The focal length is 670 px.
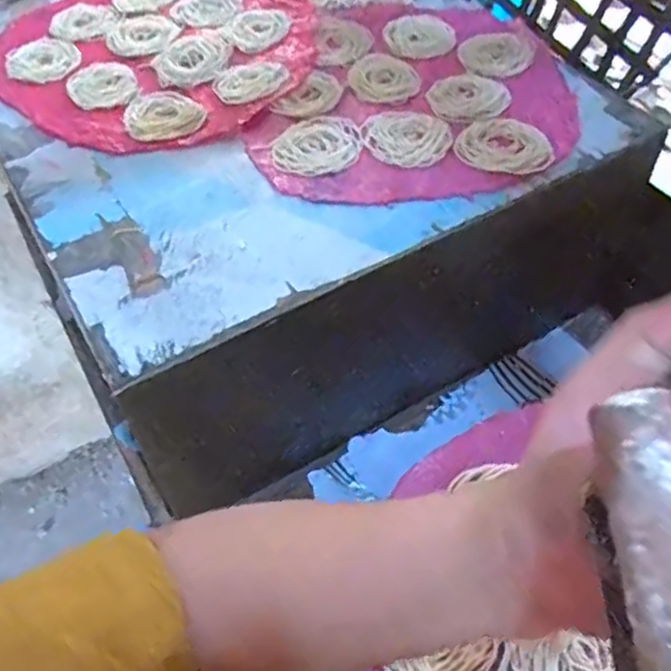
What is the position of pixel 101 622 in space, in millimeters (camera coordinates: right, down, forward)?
(-92, 113, 266)

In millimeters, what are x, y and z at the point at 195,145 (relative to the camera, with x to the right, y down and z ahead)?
(-126, -171, 606)

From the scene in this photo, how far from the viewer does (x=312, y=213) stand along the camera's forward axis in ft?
1.800

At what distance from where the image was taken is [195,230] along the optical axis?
1.746 ft

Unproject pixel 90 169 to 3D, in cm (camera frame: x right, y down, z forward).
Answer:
(-21.1, -14.3, 58.1)

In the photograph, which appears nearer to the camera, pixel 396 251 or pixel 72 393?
pixel 396 251

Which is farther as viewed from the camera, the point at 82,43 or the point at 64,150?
the point at 82,43

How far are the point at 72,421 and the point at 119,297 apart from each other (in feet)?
3.527

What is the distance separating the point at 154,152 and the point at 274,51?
0.588 ft

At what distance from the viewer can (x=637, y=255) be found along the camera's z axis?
2.179ft

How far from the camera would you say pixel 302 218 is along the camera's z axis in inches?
21.35

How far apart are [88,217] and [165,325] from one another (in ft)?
0.464

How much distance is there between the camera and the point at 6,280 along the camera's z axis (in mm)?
1109

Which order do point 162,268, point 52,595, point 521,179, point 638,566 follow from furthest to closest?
point 521,179, point 162,268, point 52,595, point 638,566

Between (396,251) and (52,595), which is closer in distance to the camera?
(52,595)

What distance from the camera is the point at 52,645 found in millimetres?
255

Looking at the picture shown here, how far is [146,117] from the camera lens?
2.029ft

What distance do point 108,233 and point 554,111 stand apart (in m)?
0.404

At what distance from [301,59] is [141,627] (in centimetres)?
56.0

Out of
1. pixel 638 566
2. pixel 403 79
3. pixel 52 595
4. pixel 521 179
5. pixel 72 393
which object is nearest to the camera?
pixel 638 566

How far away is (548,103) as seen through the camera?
61.7 cm

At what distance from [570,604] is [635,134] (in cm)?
49.2

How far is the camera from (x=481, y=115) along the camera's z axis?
61.3 centimetres
